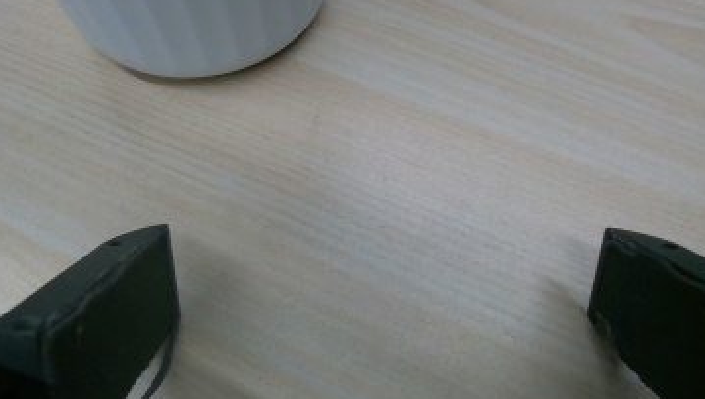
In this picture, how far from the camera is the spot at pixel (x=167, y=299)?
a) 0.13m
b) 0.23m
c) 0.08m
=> c
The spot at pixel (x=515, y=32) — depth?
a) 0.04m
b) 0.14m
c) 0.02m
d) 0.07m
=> b
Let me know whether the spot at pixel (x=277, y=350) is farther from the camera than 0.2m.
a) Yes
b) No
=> b
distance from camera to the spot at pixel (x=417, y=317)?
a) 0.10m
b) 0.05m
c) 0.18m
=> a
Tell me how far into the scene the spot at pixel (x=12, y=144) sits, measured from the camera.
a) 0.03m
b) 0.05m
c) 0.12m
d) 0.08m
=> c
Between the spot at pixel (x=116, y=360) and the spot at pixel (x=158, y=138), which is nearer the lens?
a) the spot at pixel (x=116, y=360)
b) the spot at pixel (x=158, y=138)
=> a
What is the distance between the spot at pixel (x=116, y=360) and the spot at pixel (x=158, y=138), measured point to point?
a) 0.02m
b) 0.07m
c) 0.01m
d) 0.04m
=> b
